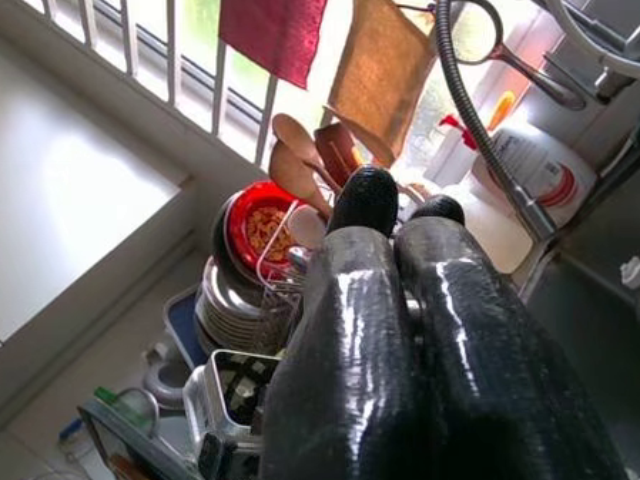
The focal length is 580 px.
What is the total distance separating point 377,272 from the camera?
71 millimetres

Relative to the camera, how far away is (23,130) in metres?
1.13

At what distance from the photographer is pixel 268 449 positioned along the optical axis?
62 mm

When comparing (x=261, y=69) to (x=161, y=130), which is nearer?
(x=261, y=69)

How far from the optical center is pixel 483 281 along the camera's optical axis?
0.232ft

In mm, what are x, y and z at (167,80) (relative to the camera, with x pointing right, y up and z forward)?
(-265, 277, 995)

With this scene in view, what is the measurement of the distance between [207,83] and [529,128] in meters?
0.60

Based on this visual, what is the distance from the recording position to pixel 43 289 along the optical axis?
0.99 meters

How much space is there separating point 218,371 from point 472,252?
16.8 centimetres

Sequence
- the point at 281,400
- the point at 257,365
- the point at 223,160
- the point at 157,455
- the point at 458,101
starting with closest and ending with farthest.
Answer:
1. the point at 281,400
2. the point at 257,365
3. the point at 458,101
4. the point at 157,455
5. the point at 223,160

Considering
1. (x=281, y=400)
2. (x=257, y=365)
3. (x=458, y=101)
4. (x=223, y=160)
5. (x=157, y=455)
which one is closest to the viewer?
(x=281, y=400)

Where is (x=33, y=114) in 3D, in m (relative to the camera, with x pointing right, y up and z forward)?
(-0.571, 0.249, 1.146)

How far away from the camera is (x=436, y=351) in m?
0.06

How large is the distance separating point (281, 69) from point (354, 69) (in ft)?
0.41

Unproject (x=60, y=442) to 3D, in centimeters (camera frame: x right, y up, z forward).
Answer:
(-52.2, -40.7, 112.6)

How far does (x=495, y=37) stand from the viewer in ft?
2.01

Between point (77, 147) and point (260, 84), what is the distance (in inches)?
17.00

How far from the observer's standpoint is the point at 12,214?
3.415 ft

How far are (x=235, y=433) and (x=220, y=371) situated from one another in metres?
0.03

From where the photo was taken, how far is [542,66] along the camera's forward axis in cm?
59.7

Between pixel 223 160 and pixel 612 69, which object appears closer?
pixel 612 69

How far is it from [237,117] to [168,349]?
0.51 meters

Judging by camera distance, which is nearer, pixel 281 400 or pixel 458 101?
pixel 281 400
